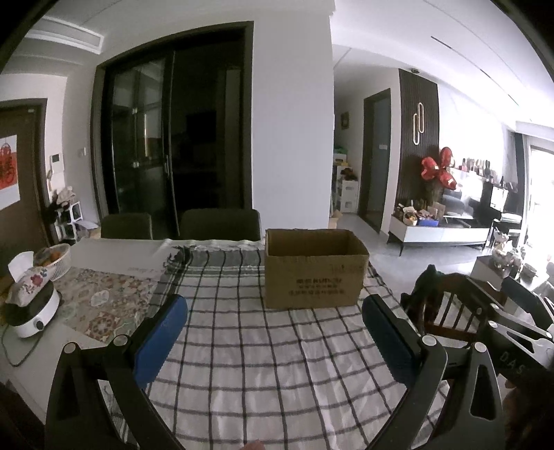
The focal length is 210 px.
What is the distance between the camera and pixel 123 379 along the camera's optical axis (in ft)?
0.152

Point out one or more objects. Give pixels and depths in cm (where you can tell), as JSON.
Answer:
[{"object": "checked tablecloth", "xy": [263, 363], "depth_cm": 34.6}, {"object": "floral tissue pouch", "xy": [32, 283]}, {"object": "basket", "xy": [55, 258]}, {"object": "open brown cardboard box", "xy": [313, 273], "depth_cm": 44.6}]

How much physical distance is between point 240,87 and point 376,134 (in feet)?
8.010

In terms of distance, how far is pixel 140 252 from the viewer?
0.739 meters

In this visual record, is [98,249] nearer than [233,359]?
No

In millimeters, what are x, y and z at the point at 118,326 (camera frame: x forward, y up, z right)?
(381, -224, -383)

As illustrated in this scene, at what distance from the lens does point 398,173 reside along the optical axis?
221.3cm

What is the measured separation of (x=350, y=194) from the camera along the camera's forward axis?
3.544 meters

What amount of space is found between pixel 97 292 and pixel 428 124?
3.307 meters

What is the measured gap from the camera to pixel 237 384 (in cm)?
30.1

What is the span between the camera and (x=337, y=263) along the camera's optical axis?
1.430 ft

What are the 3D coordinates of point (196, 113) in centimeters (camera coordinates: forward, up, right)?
(145.7, 99.8, -63.7)

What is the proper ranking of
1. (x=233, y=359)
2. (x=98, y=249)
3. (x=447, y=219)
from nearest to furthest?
(x=233, y=359) → (x=98, y=249) → (x=447, y=219)

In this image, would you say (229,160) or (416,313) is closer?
(416,313)

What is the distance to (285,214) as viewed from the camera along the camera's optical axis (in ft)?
5.316

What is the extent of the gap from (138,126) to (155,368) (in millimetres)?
2005

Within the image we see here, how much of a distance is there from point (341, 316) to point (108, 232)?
44.48 inches

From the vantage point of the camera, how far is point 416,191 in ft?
7.418
